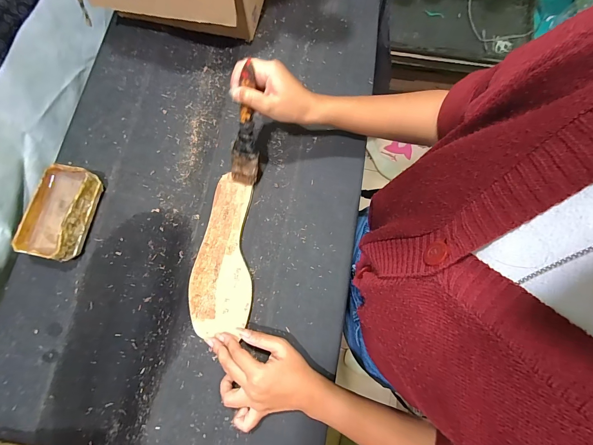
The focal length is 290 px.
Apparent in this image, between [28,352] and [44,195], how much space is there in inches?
8.27

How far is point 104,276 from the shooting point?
0.424 m

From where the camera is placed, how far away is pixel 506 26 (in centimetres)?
80.8

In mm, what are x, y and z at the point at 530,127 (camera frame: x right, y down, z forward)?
(149, -60, 186)

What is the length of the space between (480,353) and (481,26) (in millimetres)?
974

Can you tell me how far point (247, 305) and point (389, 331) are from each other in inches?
7.79

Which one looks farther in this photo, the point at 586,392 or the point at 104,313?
the point at 104,313

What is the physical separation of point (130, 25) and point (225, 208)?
1.258 feet

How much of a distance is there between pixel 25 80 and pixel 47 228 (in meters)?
0.425

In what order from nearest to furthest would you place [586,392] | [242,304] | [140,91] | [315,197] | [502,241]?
[586,392] < [502,241] < [242,304] < [315,197] < [140,91]

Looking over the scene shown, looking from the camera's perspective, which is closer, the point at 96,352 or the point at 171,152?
the point at 96,352

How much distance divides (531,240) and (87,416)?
0.540m

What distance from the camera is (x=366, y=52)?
1.605ft

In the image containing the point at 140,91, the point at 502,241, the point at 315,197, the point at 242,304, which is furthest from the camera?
the point at 140,91

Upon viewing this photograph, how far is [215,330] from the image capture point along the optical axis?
1.250 ft

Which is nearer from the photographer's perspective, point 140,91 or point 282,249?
point 282,249

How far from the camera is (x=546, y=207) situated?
0.177 meters

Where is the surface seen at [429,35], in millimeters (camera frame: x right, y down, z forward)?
(369, -519, 809)

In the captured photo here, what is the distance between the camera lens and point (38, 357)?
1.257 ft

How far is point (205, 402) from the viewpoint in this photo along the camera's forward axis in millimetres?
375

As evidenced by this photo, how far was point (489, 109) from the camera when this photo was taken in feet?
0.759

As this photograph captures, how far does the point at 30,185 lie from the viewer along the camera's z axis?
2.029 ft

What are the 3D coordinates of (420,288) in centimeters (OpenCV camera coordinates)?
(9.9, 5.3, 23.4)
